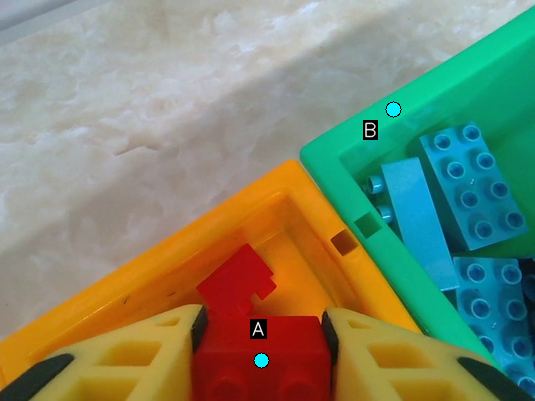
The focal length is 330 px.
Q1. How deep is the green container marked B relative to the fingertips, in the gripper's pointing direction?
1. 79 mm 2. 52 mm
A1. 2.

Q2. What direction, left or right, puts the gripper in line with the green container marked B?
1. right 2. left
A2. 1.

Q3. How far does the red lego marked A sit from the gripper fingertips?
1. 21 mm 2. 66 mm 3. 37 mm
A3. 1.

